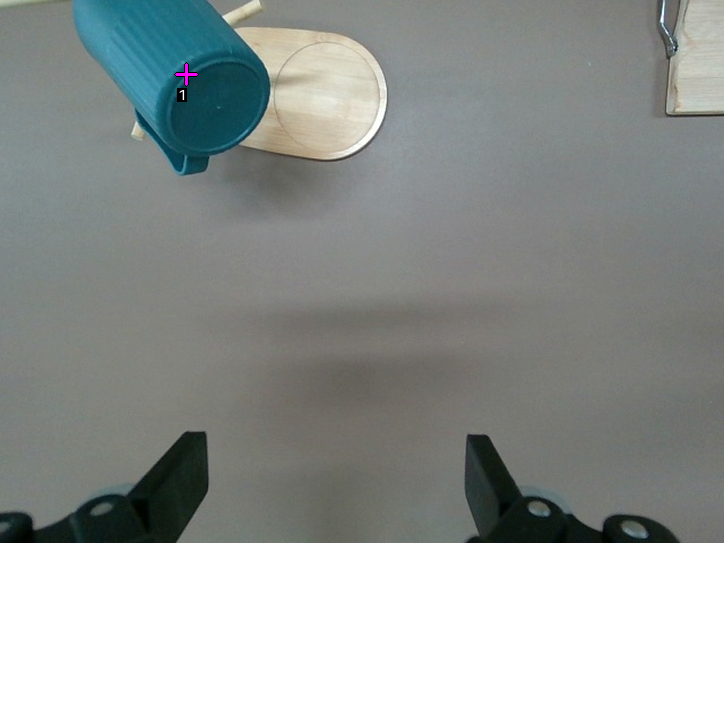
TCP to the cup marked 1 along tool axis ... 8.3 centimeters
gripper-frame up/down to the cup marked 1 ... 16.4 centimeters up
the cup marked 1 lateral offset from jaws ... 8.6 centimeters left
